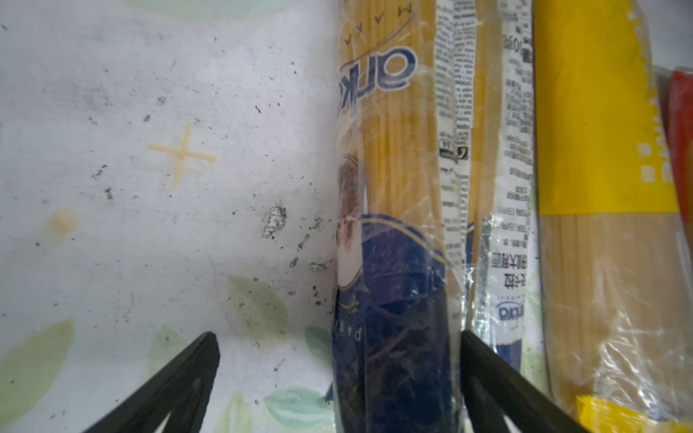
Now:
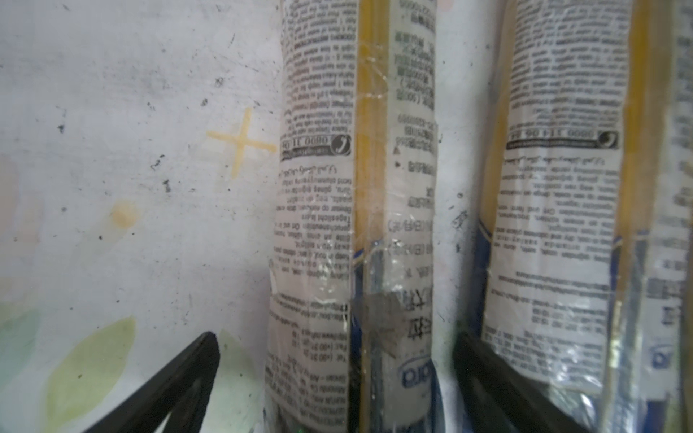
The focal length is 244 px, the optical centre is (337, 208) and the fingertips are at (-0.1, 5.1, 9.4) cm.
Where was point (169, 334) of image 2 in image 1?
[110, 332]
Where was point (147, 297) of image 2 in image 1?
[87, 298]
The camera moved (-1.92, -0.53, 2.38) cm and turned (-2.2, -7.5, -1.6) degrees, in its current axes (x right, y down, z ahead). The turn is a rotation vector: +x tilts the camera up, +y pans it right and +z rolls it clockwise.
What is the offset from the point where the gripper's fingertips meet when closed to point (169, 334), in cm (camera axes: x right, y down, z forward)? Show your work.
In image 1: (110, 332)
Lens distortion: small
With the camera's turn undone = (110, 332) rotated by (2.2, 7.5, 1.6) degrees = (164, 303)
Shift in y = 303 - 334 = -31 px
Pixels from centre = 303 - 208 = 95 px
Depth = (focal length * move down - pixels from centre * move ahead) / shift = (244 * (-0.53) - 95 * 2.38) / (-31) = (-129.32 - 226.1) / (-31) = -355.42 / (-31) = 11.5 cm
Right of the camera ~ -7.9 cm
Down from the camera ~ 5.6 cm
Offset = (right, down, depth) - fingertips = (-7.9, 5.6, 11.5) - (-0.1, 5.1, 9.4) = (-7.8, 0.5, 2.1) cm
Between the fingers? no
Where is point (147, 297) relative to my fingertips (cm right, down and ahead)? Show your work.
In image 1: (87, 298)
Lens distortion: small
With the camera's turn undone = (87, 298) rotated by (2.2, 7.5, 1.6) degrees = (145, 272)
Shift in y = 272 - 297 = -25 px
Pixels from centre = 272 - 208 = 64 px
Depth = (focal length * move down - pixels from centre * move ahead) / shift = (244 * (-0.53) - 64 * 2.38) / (-25) = (-129.32 - 152.32) / (-25) = -281.64 / (-25) = 11.3 cm
Right of the camera ~ -8.8 cm
Down from the camera ~ 3.8 cm
Offset = (right, down, depth) - fingertips = (-8.8, 3.8, 11.3) - (-0.1, 5.1, 9.4) = (-8.7, -1.3, 1.9) cm
Between the fingers? no
